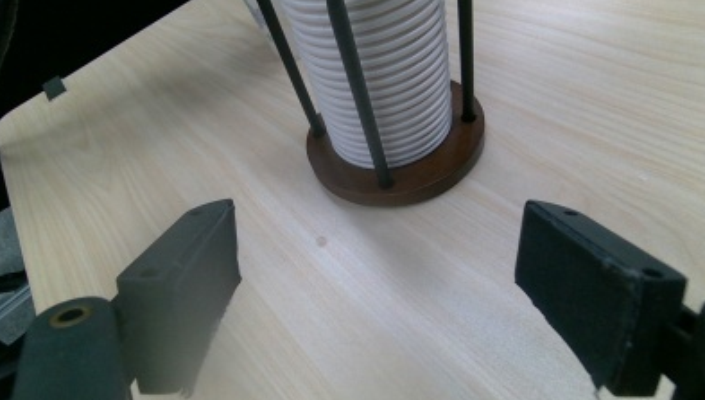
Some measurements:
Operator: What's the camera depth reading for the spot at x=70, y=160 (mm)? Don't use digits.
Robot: three hundred twenty-four millimetres
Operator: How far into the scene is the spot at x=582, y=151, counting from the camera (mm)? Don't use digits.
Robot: two hundred six millimetres
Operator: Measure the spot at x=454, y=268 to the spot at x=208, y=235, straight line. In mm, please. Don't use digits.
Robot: one hundred thirty-one millimetres
